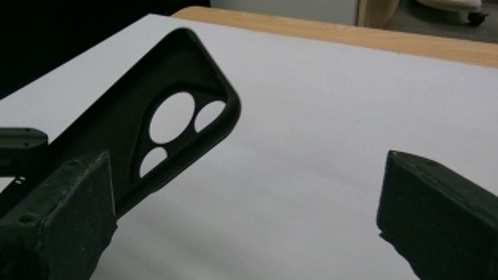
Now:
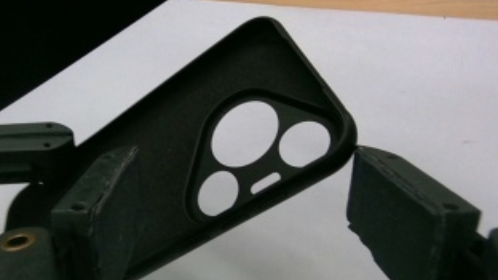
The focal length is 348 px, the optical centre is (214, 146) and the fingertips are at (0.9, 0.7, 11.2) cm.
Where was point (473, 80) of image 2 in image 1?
[419, 114]
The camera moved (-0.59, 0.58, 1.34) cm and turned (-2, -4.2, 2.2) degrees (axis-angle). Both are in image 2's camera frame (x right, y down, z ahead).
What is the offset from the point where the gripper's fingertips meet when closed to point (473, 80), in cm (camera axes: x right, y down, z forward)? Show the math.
In image 1: (419, 114)
Lens distortion: small
Corrected for the turn = (419, 114) rotated by (2, 4.2, -2.2) degrees = (454, 91)
Parallax in x = 454 - 473 = -19 px
Pixels from centre = 454 - 214 = 240 px
Depth = (focal length * move right - pixels from centre * move ahead) / parallax = (348 * (-0.59) - 240 * 1.34) / (-19) = (-205.32 - 321.6) / (-19) = -526.92 / (-19) = 27.7 cm
Right of the camera ≈ 20.8 cm
Down from the camera ≈ -5.3 cm
From the fingertips = (right, down, depth) - fingertips = (20.8, -5.3, 27.7) - (0.9, 0.7, 11.2) = (19.9, -6.0, 16.5) cm
If I closed now, would that point be between the fingertips? no
